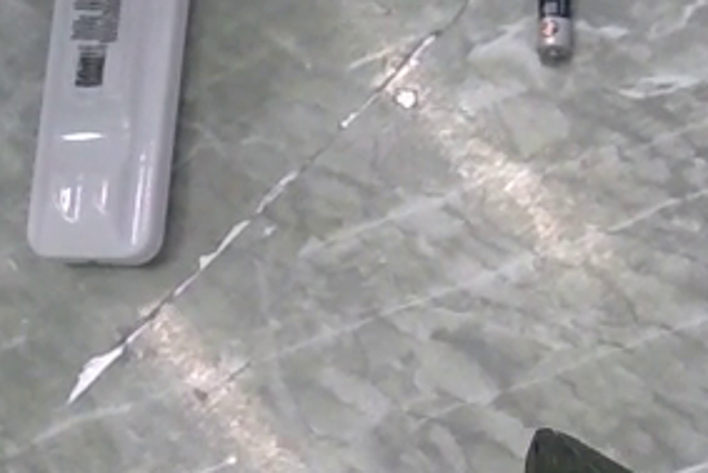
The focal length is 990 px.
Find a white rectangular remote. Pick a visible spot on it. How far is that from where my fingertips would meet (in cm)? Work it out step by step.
Where the fingertips would meet: at (243, 455), depth ≈ 14.9 cm
White rectangular remote: at (106, 126), depth ≈ 33.0 cm
Forward = object depth - fingertip depth = 33.0 - 14.9 = 18.1 cm
Right of the fingertips ≈ -5.2 cm
Down from the fingertips ≈ -8.8 cm
Distance = √(forward² + right² + down²) = √(18.1² + (-5.2)² + (-8.8)²) = 20.8 cm
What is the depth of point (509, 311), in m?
0.30
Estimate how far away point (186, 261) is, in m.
0.34
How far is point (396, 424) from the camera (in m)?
0.30
